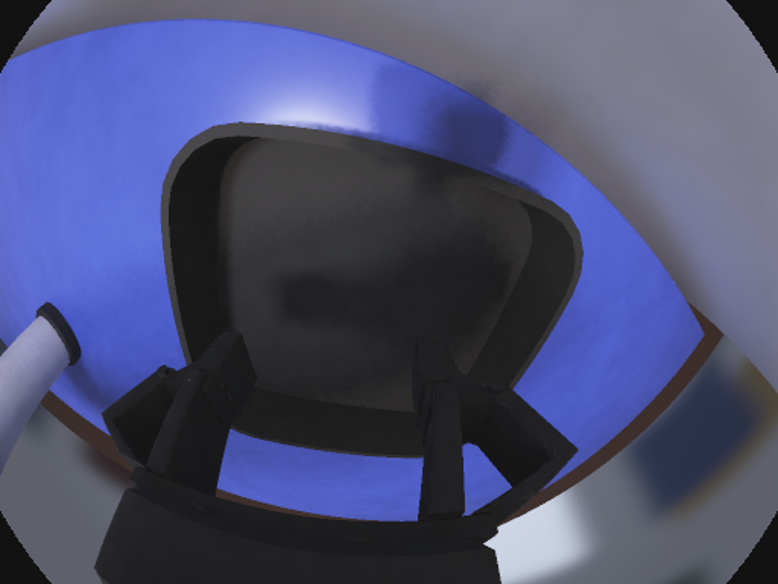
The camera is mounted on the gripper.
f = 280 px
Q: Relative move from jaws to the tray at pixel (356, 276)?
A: 0.6 cm to the right; 0.4 cm up; 6.9 cm forward
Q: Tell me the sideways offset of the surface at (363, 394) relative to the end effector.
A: 0.5 cm to the right
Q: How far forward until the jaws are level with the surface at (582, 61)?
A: 1.9 cm
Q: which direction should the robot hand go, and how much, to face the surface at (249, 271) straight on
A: 6.0 cm to the left; 1.0 cm up
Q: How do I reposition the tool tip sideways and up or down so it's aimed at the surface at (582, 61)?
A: 10.2 cm to the right; 12.3 cm up
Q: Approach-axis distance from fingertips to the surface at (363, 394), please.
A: 7.4 cm
